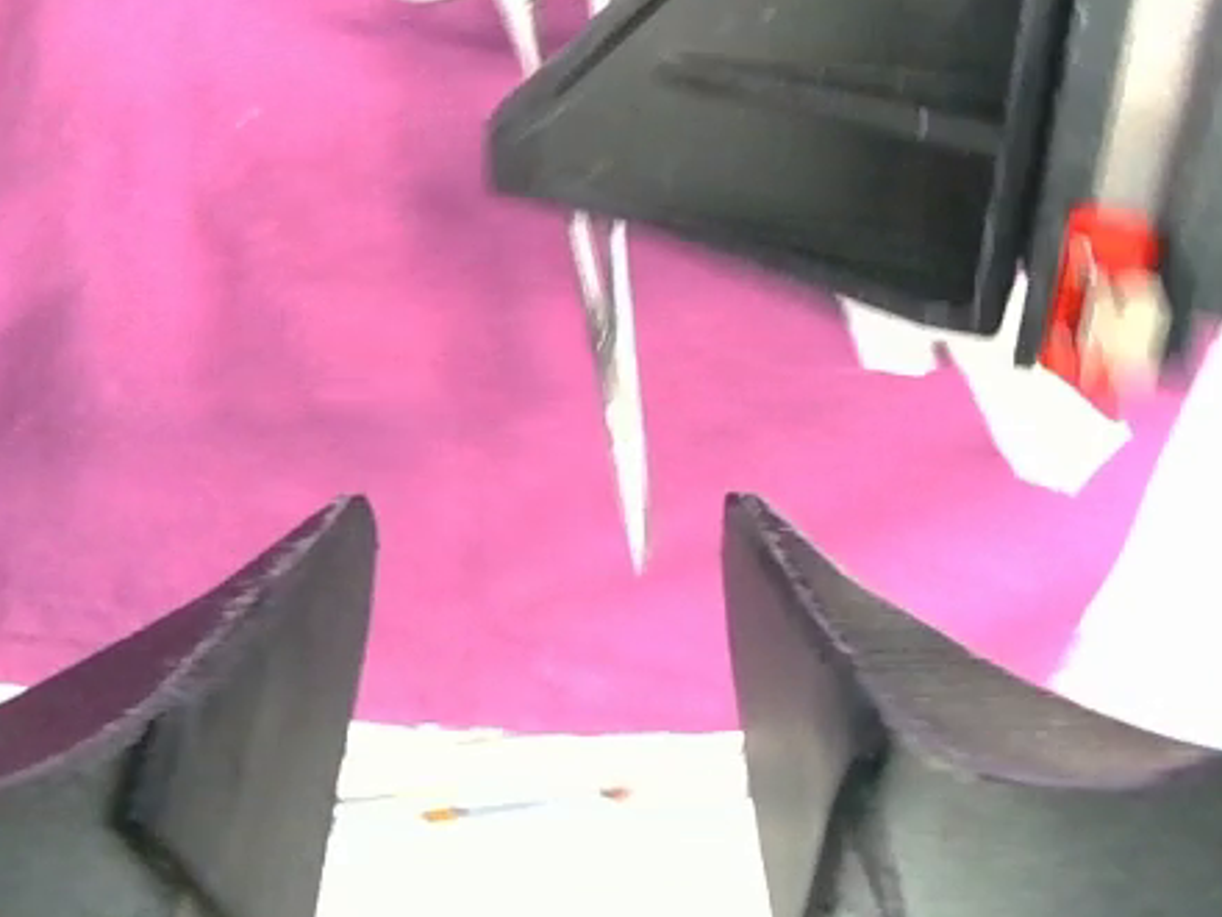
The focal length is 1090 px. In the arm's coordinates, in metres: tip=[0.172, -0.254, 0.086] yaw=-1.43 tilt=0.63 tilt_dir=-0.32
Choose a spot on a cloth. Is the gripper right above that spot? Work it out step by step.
Cloth: pixel (112, 254)
Where the gripper would land: (444, 358)
Error right in the picture ~ -0.059 m
Error up in the picture ~ 0.026 m
Picture right, in the arm's axes = (cos(yaw), sin(yaw)) = (cos(-1.43), sin(-1.43)) = (0.140, -0.990)
Picture up, in the arm's axes = (-sin(yaw), cos(yaw)) = (0.990, 0.140)
Move = error right * picture right + error up * picture up = -0.059 * (0.140, -0.990) + 0.026 * (0.990, 0.140) = (0.017, 0.062) m
Goal = tip + move = (0.172, -0.254) + (0.017, 0.062) = (0.189, -0.192) m
Length of the move = sqrt(0.017**2 + 0.062**2) = 0.064 m
Lined up (within 0.02 m)? 0.064 >= 0.02, so no
